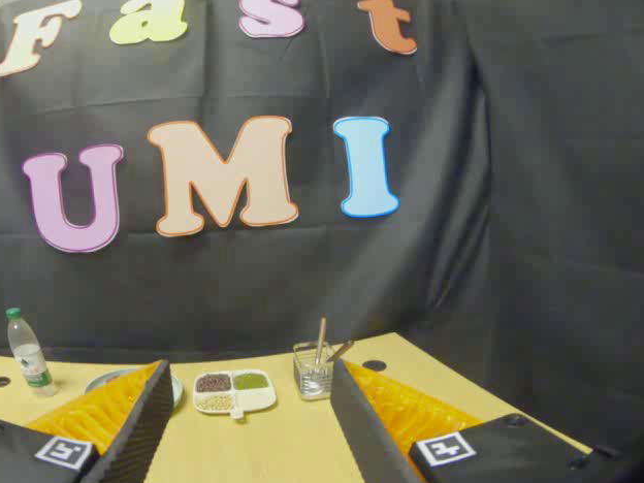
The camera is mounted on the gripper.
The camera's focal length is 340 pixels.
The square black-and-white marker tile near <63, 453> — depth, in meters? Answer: approximately 0.047 m
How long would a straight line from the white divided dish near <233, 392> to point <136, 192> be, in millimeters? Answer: approximately 573 mm
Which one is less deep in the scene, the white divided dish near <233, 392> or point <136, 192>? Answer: the white divided dish near <233, 392>
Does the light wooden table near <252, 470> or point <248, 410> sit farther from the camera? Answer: point <248, 410>
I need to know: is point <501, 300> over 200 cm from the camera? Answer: nope
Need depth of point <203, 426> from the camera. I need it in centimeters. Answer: approximately 48.2 cm
